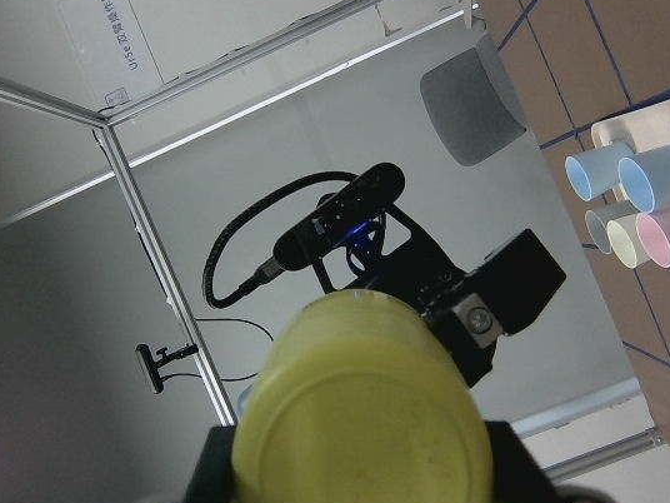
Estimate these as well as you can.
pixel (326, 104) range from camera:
2.5 metres.
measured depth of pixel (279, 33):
1.3 metres.
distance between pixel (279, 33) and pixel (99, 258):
1.7 metres.
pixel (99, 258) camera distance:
2.6 metres.
